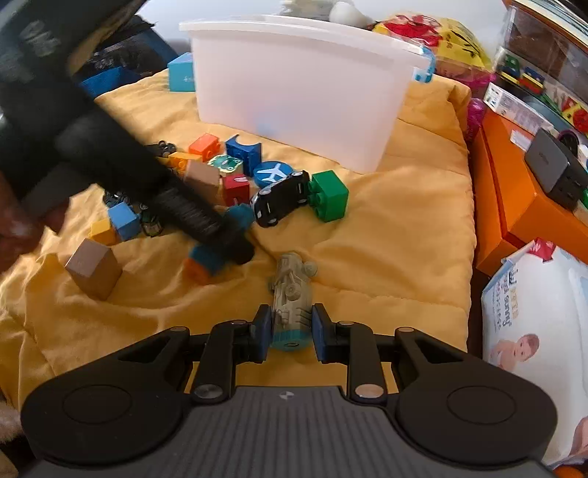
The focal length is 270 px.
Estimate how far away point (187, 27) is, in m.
0.204
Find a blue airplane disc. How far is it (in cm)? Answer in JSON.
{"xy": [272, 173], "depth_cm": 24.2}
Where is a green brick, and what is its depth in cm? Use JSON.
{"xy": [329, 195], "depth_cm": 20.2}
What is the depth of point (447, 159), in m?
0.302
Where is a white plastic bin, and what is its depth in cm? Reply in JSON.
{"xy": [294, 92], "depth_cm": 23.2}
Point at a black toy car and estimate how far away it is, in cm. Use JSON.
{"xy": [281, 197], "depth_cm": 21.2}
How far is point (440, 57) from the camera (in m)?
0.340
